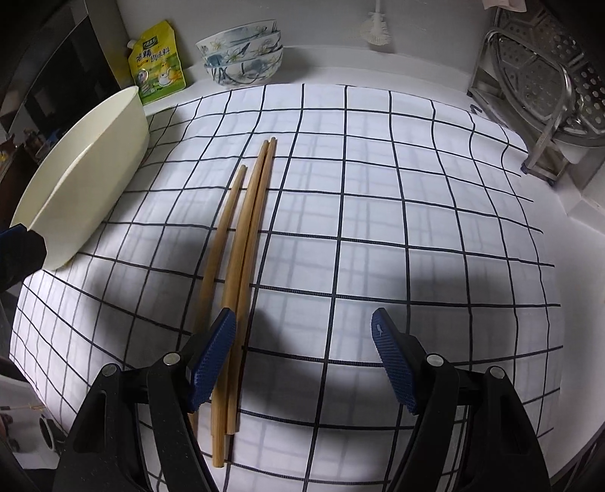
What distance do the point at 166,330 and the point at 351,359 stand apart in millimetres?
120

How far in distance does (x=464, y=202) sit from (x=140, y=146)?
331 mm

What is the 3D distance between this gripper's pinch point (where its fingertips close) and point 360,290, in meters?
0.04

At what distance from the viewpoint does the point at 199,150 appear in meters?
0.21

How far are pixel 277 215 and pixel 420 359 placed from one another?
0.13 metres

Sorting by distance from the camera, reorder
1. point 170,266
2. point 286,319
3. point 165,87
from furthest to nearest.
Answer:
point 165,87 → point 170,266 → point 286,319

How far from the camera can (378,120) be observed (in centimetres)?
20.0

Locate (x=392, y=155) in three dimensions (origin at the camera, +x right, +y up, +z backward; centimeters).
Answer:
(8.0, 9.2, -18.5)

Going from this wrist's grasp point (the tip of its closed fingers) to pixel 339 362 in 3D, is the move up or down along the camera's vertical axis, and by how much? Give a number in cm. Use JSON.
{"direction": "down", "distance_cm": 2.2}

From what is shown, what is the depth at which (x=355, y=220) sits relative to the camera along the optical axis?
0.515 ft

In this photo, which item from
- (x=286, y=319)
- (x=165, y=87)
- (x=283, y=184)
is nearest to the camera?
(x=286, y=319)

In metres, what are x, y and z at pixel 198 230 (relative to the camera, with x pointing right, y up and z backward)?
(-0.080, 0.021, -0.163)

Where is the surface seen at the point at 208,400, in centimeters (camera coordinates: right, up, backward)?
(-5.6, -8.4, -11.0)

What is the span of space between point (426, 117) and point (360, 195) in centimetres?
13.0

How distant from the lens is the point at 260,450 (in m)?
0.10

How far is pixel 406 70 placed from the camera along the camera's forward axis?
0.27 m

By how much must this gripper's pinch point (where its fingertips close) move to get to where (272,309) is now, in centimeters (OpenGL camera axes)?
(-2.0, 0.6, -0.6)

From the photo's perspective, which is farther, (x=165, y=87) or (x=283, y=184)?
(x=165, y=87)

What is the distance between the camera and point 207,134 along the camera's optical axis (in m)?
0.22

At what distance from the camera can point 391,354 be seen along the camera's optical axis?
0.09 meters

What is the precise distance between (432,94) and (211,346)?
41.1 centimetres

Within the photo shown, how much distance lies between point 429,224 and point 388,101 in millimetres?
141

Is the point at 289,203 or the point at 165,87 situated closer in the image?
the point at 289,203

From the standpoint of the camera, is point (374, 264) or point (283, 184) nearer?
point (374, 264)

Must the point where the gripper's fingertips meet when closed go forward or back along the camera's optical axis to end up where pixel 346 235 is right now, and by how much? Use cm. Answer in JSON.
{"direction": "forward", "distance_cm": 2.3}

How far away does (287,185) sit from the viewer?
17.5cm

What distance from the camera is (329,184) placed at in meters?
0.17
